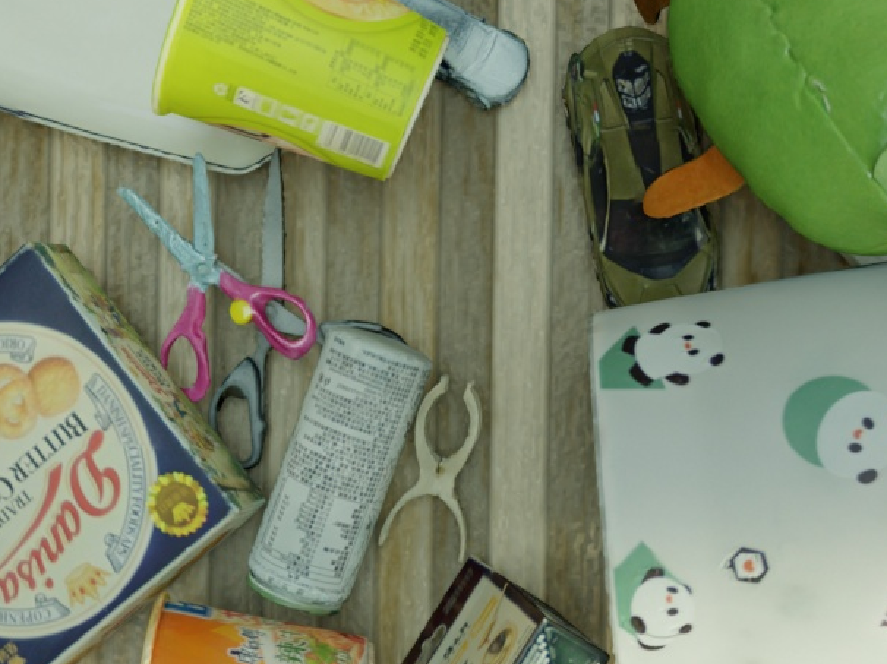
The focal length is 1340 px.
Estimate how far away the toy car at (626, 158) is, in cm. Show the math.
Edges: (615, 28), (669, 297)
Actual size parallel to the image plane ≈ 14.7 cm
Size in pixels = √((669 - 615)² + (297 - 28)²) = 274 px
Distance from the camera = focal length × actual size / size in pixels = 1340 × 14.7 / 274 = 71.9 cm
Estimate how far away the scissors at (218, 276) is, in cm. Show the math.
Edges: (201, 156), (289, 358)
Actual size parallel to the image plane ≈ 11.8 cm
Size in pixels = √((289 - 201)² + (358 - 156)²) = 220 px
Distance from the camera = focal length × actual size / size in pixels = 1340 × 11.8 / 220 = 71.9 cm
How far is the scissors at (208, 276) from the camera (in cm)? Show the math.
Edges: (192, 160), (265, 442)
Actual size parallel to the image plane ≈ 15.8 cm
Size in pixels = √((265 - 192)² + (442 - 160)²) = 291 px
Distance from the camera = focal length × actual size / size in pixels = 1340 × 15.8 / 291 = 72.8 cm
